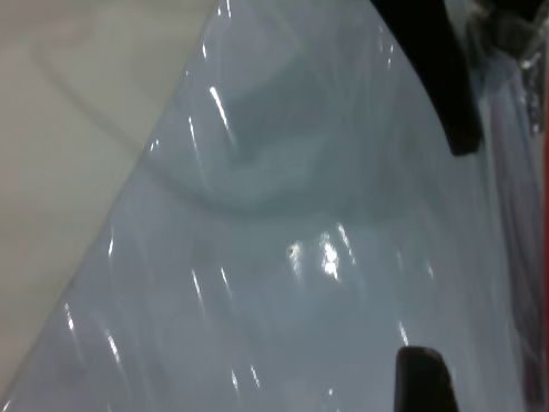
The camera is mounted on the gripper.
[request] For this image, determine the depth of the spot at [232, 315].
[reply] 26.6 centimetres
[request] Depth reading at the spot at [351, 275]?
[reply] 26.4 centimetres
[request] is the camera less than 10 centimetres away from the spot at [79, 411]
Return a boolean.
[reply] false
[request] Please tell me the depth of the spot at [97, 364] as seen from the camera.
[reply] 26.9 centimetres
